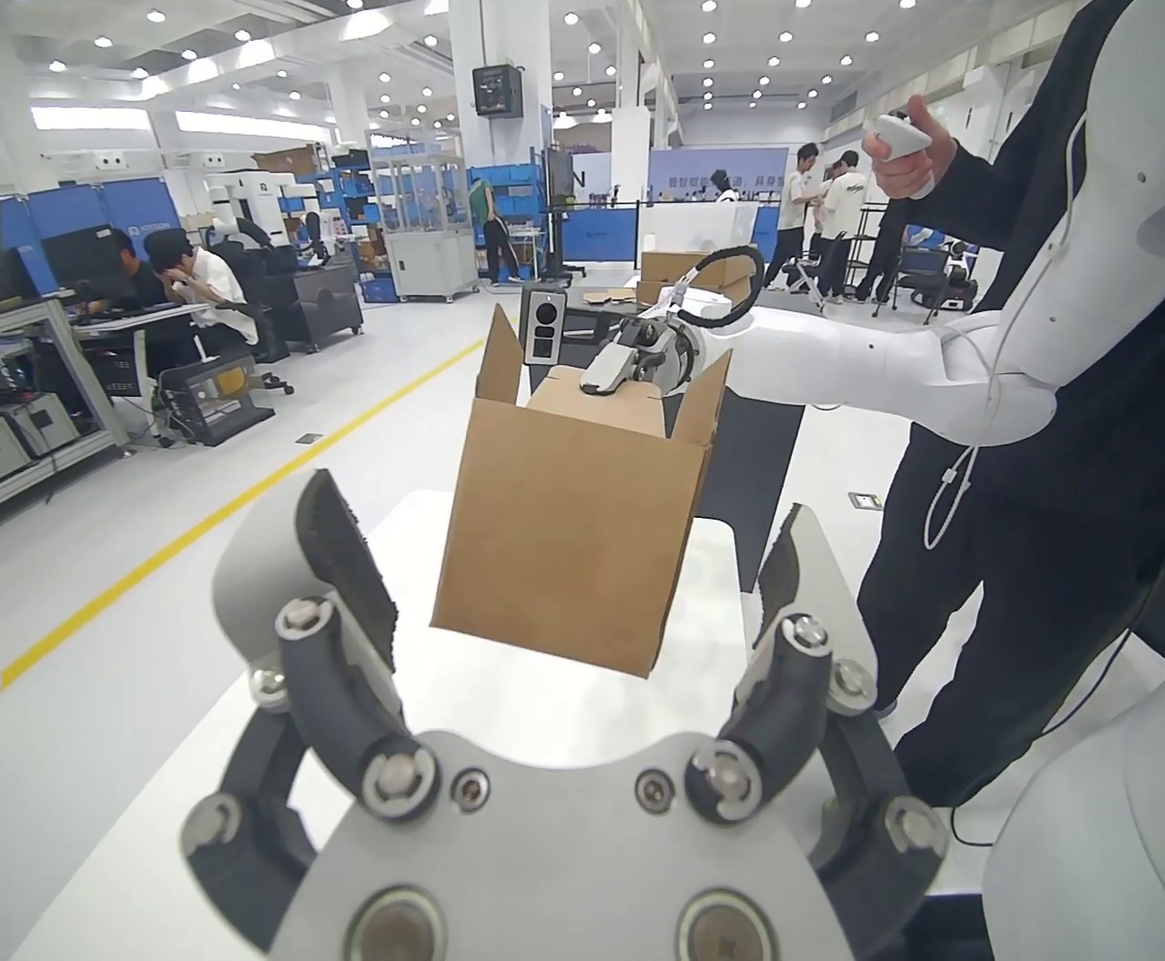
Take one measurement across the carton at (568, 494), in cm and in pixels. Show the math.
Actual size ~ 7.9 cm
Opposite edges: (459, 471), (691, 520)
Apparent size = sqrt((691 - 459)**2 + (520 - 471)**2) = 237 px
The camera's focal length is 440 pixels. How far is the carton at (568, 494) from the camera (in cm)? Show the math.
Depth = focal length * actual size / apparent size = 440 * 7.9 / 237 = 14.7 cm
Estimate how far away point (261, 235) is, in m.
3.536
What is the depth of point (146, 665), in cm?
125.5
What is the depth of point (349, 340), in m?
4.504
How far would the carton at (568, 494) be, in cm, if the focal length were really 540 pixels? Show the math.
Depth = focal length * actual size / apparent size = 540 * 7.9 / 237 = 18.0 cm
